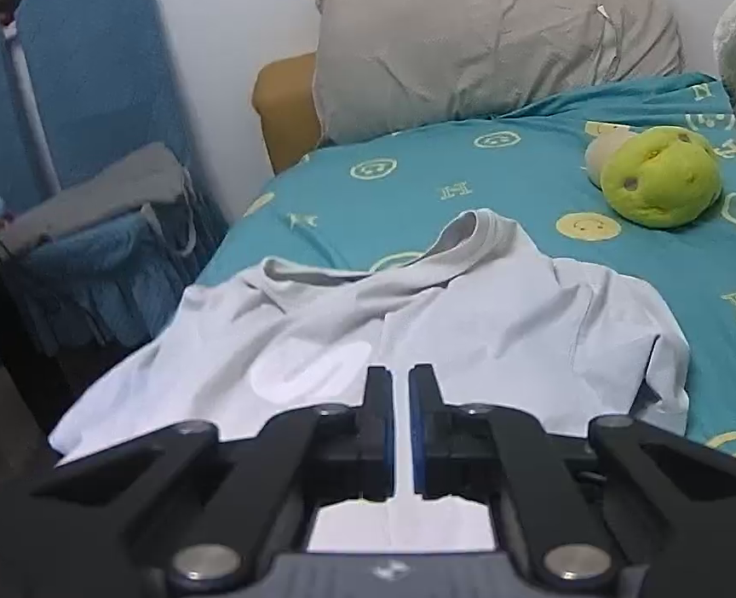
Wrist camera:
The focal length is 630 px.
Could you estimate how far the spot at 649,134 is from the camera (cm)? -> 62.3 centimetres or so.
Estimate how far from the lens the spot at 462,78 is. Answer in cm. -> It's about 105.9 centimetres away.
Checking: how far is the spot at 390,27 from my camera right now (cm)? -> Its depth is about 108.0 centimetres.
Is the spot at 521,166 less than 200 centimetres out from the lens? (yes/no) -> Yes.
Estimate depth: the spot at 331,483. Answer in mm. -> Somewhere near 99 millimetres.
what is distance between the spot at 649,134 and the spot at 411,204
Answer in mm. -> Straight line: 317 millimetres.
